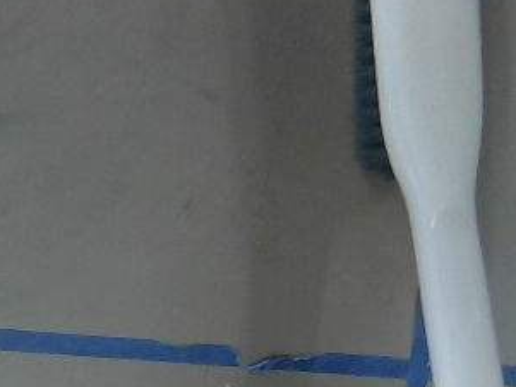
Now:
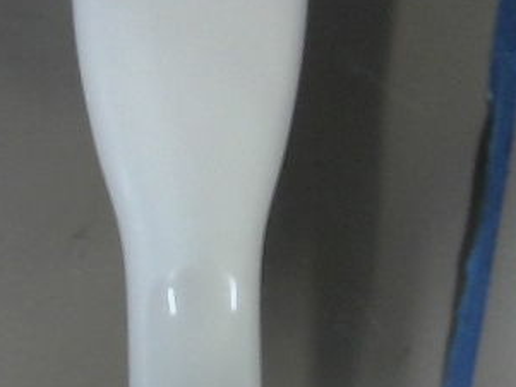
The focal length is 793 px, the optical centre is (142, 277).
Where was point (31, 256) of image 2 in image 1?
[155, 218]
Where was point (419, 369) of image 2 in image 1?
[398, 310]
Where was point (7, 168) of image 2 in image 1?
[146, 164]
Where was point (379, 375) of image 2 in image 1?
[372, 313]
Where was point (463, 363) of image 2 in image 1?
hidden
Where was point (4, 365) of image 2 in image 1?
[133, 287]
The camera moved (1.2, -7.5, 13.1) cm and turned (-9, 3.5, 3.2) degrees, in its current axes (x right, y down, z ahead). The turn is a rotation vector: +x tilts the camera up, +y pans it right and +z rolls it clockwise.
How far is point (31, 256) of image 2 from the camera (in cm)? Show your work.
Match in image 1: (155, 218)
Lens distortion: small
Without the rotation = (155, 218) rotated by (9, -3.5, -3.2) degrees = (99, 91)
Shift in y = 91 - 256 = -165 px
Pixels from centre = 91 - 277 = -186 px
Depth = (focal length × move down - pixels from centre × move ahead) / shift = (793 × (-7.5) - (-186) × 13.1) / (-165) = (-5947.5 - (-2436.6)) / (-165) = -3510.9 / (-165) = 21.3 cm
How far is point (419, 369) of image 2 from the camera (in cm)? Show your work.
Match in image 1: (398, 310)
Lens distortion: small
Without the rotation = (398, 310) rotated by (9, -3.5, -3.2) degrees = (345, 173)
Shift in y = 173 - 369 = -196 px
Pixels from centre = 173 - 277 = -104 px
Depth = (focal length × move down - pixels from centre × move ahead) / shift = (793 × (-7.5) - (-104) × 13.1) / (-196) = (-5947.5 - (-1362.4)) / (-196) = -4585.1 / (-196) = 23.4 cm
